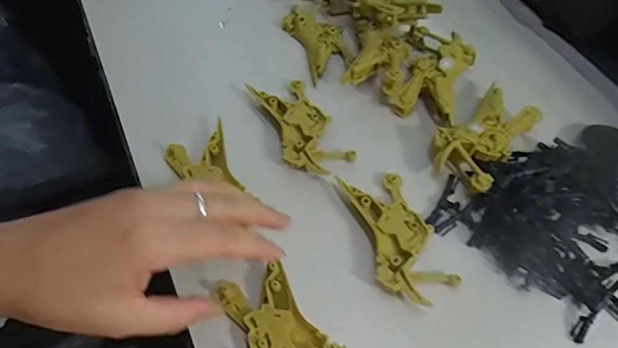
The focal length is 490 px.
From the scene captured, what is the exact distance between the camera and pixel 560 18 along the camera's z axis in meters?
0.469

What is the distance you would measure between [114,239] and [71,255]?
20mm

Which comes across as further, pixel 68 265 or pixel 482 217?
pixel 482 217

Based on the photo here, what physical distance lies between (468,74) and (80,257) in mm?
341

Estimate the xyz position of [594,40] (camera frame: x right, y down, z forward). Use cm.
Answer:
(27.1, -12.7, 46.4)

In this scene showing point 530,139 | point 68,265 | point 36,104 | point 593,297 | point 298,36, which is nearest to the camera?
point 68,265

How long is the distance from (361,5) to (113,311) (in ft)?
1.073

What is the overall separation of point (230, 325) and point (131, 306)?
3.25 inches

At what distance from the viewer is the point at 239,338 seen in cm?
29.8

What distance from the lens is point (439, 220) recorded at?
0.343 meters

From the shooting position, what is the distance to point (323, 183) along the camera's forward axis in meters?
0.361

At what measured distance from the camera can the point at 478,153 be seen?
365mm

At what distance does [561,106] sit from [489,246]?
0.517 ft

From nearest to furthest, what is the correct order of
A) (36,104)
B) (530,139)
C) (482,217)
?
(482,217)
(530,139)
(36,104)

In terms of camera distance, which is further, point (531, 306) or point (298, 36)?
point (298, 36)

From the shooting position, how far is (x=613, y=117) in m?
0.404

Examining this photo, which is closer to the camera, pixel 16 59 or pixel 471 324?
pixel 471 324

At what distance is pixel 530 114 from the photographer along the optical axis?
0.382 m

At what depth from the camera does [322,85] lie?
418 millimetres

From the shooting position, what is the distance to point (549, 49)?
1.450 ft

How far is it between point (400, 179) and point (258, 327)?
147 mm

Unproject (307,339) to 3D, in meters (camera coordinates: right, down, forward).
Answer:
(-0.001, 0.098, 0.291)

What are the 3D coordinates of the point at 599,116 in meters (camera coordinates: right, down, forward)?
(0.240, -0.047, 0.404)
